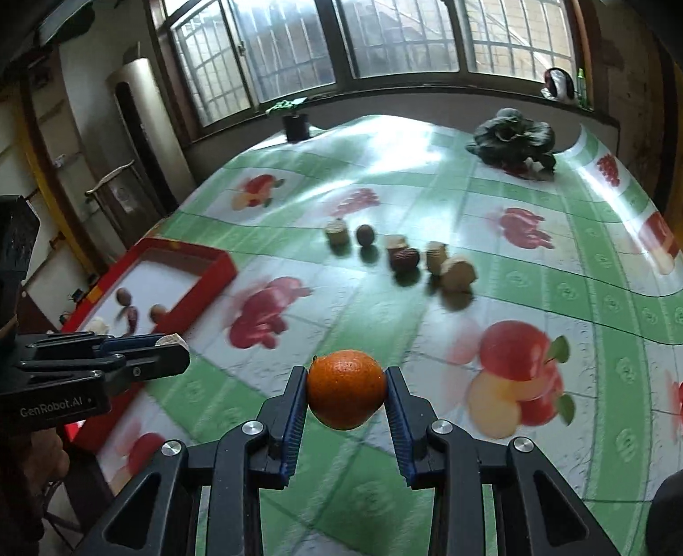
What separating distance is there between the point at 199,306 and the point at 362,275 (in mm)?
164

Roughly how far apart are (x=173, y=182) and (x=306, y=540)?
6.991ft

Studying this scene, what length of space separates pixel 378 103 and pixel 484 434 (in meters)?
1.400

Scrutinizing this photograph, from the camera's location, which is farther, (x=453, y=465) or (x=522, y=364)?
(x=522, y=364)

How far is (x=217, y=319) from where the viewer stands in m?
0.242

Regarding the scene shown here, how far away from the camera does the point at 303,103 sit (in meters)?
1.290

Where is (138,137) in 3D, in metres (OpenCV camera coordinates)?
(-1.387, -1.018, 1.343)

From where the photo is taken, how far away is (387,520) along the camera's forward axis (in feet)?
0.320

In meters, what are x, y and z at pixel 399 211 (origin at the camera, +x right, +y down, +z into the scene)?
(0.070, -0.081, 0.322)

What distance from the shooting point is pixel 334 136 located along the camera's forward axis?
510mm

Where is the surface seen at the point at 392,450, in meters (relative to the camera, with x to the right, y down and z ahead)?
(0.029, 0.094, 0.128)

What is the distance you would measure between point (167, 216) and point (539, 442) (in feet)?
6.986

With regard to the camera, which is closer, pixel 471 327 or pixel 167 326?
pixel 471 327

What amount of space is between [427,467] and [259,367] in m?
0.156

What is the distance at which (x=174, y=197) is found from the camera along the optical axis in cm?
166.3

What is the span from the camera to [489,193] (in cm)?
32.6

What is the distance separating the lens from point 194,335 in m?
0.232

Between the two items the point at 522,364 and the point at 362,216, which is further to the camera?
the point at 362,216

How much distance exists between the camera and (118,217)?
131.2 centimetres

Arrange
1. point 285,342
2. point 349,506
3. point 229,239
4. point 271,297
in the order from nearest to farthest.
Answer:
point 349,506 → point 285,342 → point 271,297 → point 229,239

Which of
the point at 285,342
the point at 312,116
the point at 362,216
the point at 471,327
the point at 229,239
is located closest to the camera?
the point at 471,327

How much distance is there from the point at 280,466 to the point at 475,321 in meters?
0.167

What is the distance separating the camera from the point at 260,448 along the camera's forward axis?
6.9cm
